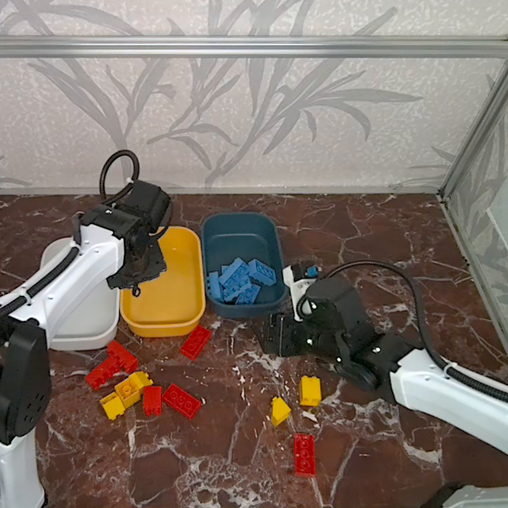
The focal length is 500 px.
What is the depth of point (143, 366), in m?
0.94
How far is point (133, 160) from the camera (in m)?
0.78
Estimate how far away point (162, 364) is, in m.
0.95
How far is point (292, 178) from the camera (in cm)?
125.6
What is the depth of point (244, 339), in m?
0.98
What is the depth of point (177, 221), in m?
1.18
